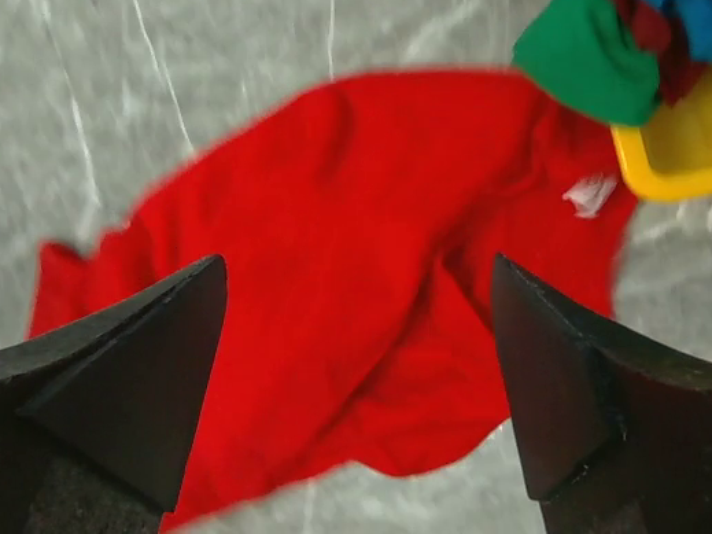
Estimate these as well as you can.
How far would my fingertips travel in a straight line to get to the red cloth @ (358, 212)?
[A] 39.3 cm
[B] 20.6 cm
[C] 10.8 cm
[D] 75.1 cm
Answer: [B]
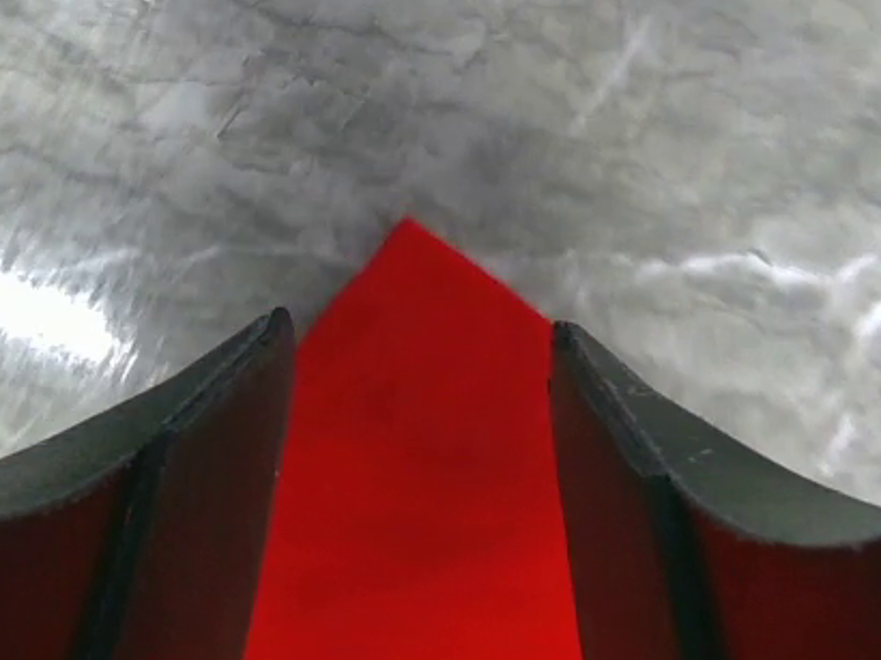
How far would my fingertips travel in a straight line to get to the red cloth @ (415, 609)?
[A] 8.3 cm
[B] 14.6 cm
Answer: [A]
